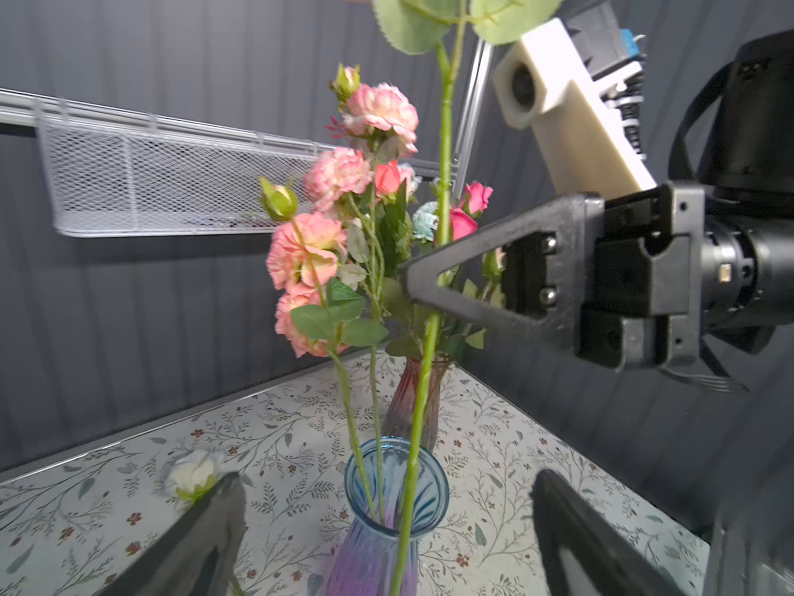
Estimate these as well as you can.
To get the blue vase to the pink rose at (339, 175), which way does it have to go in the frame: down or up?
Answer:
up
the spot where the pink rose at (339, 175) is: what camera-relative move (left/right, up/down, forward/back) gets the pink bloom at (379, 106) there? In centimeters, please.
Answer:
3.6 to the left, 6.0 down and 0.3 back
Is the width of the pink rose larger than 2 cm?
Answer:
Yes
